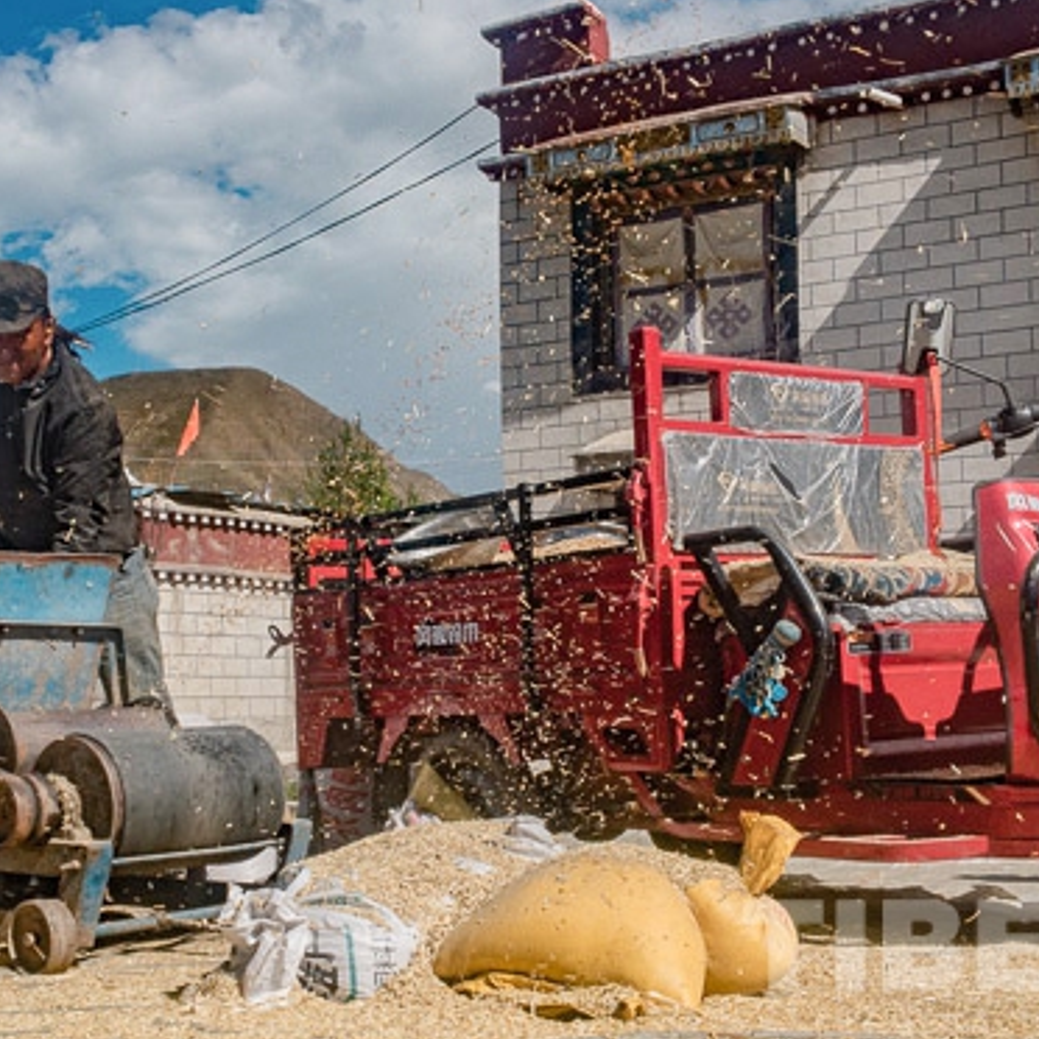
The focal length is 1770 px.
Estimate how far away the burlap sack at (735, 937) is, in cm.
476.6
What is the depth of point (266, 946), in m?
4.836
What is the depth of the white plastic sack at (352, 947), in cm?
482.8
